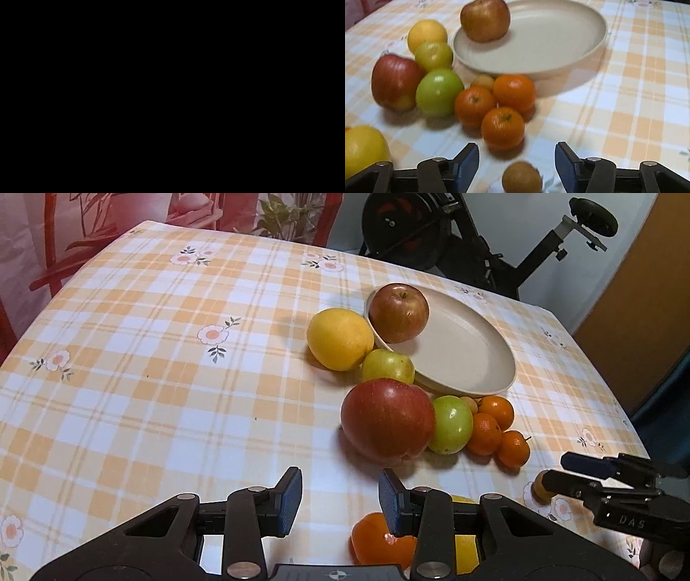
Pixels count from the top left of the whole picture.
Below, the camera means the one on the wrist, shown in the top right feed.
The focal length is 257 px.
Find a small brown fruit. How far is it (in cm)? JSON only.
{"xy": [522, 181], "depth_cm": 16.2}
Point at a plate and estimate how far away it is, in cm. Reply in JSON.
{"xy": [563, 54], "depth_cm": 29.9}
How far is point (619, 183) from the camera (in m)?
0.085
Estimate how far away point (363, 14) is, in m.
0.692
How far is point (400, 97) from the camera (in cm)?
23.8
